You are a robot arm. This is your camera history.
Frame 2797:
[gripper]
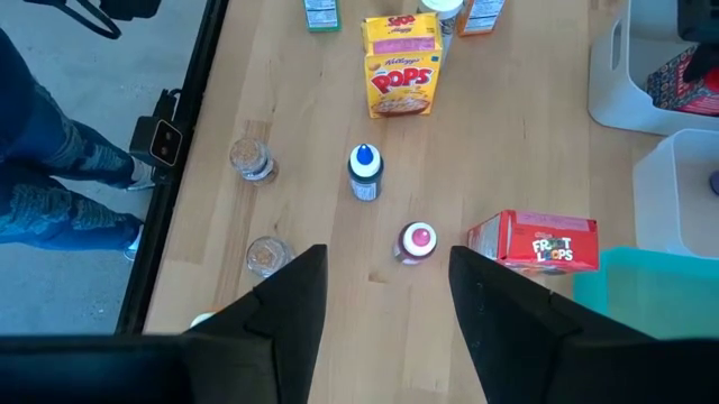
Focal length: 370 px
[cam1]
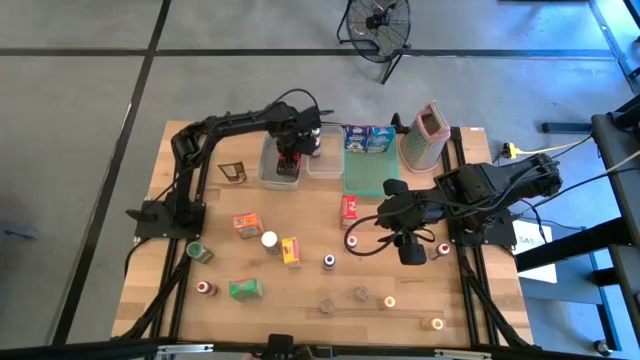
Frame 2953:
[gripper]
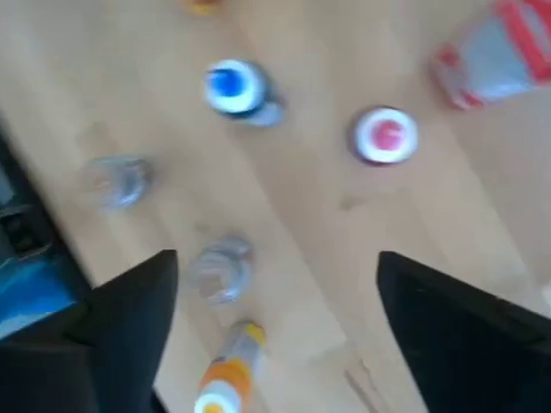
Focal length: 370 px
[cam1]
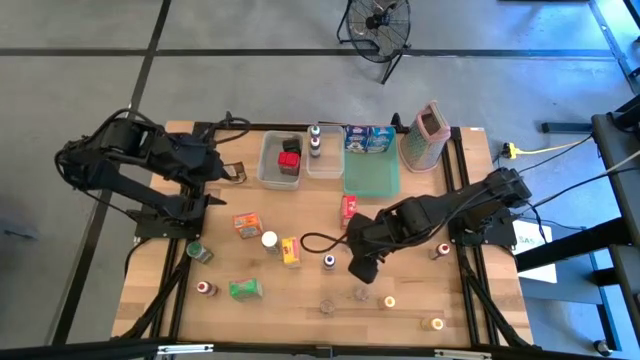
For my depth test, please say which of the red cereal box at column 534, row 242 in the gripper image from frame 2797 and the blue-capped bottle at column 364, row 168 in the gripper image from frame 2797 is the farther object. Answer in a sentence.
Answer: Between the red cereal box at column 534, row 242 in the gripper image from frame 2797 and the blue-capped bottle at column 364, row 168 in the gripper image from frame 2797, the greater distance from the camera belongs to the blue-capped bottle.
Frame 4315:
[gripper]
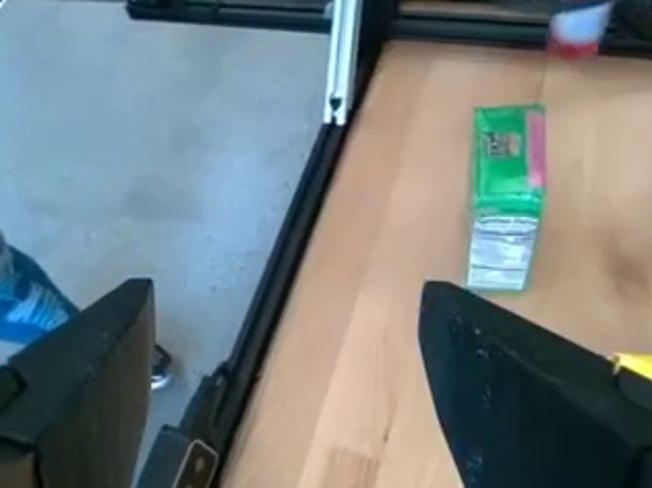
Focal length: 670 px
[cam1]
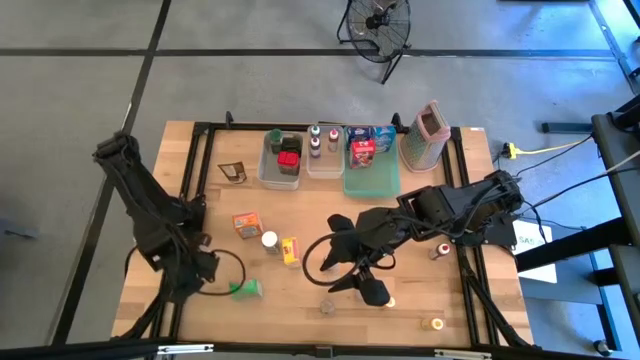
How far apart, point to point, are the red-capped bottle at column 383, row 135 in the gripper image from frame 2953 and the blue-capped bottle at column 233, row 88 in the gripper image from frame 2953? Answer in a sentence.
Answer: The real-world distance between the red-capped bottle at column 383, row 135 in the gripper image from frame 2953 and the blue-capped bottle at column 233, row 88 in the gripper image from frame 2953 is approximately 8.2 cm.
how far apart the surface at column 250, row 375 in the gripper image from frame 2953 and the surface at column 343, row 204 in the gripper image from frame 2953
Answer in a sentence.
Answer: The direct distance between the surface at column 250, row 375 in the gripper image from frame 2953 and the surface at column 343, row 204 in the gripper image from frame 2953 works out to 14.4 cm.
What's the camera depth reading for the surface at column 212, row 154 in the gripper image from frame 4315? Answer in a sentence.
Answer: The surface at column 212, row 154 in the gripper image from frame 4315 has a depth from the camera of 169.9 cm.
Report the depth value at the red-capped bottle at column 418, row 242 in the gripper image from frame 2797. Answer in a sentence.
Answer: The red-capped bottle at column 418, row 242 in the gripper image from frame 2797 lies at roughly 30.6 cm from the camera.
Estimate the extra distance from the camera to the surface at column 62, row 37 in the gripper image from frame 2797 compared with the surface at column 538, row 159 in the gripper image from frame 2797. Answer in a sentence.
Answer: The additional distance from the camera to the surface at column 62, row 37 in the gripper image from frame 2797, beyond the surface at column 538, row 159 in the gripper image from frame 2797, is 108.4 cm.
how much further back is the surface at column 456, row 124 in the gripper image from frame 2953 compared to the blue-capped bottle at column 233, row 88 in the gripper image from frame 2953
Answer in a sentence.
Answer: Relative to the blue-capped bottle at column 233, row 88 in the gripper image from frame 2953, the surface at column 456, row 124 in the gripper image from frame 2953 is further back by 7.9 cm.
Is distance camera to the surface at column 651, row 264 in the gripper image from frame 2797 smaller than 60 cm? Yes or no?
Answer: Yes
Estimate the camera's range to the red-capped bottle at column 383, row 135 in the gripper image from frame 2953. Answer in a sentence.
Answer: From the lens, the red-capped bottle at column 383, row 135 in the gripper image from frame 2953 is about 19.1 cm away.
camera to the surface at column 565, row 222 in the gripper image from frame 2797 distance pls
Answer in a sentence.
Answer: The surface at column 565, row 222 in the gripper image from frame 2797 appears at a camera distance of 27.8 cm.
